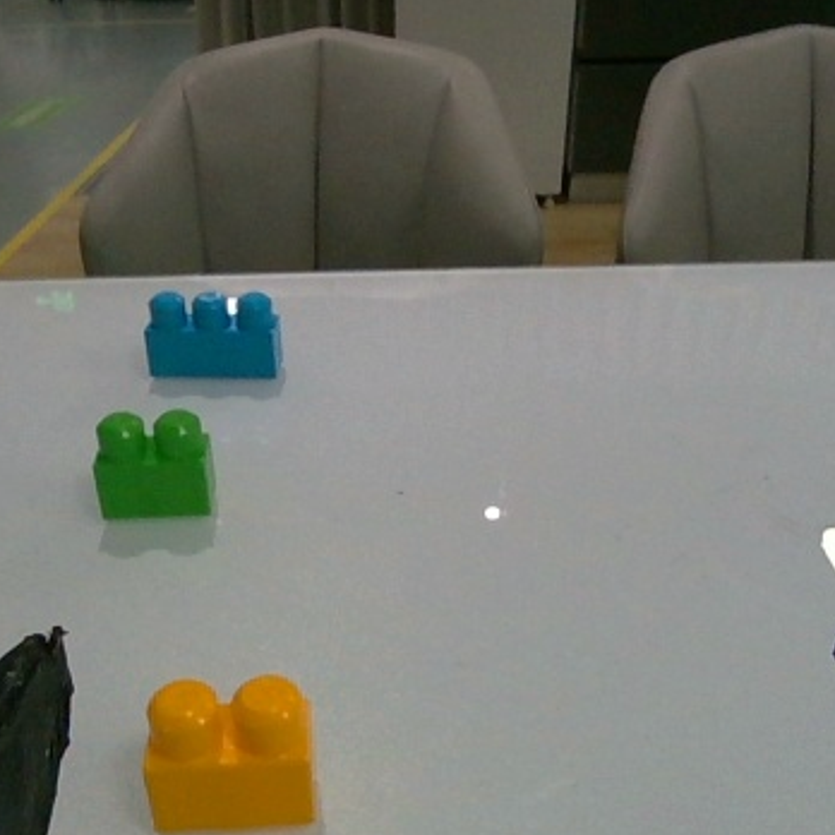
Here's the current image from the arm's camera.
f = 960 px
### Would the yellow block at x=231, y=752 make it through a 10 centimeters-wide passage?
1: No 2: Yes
2

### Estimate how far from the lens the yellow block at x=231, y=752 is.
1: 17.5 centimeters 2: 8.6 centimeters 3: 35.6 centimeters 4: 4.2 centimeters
3

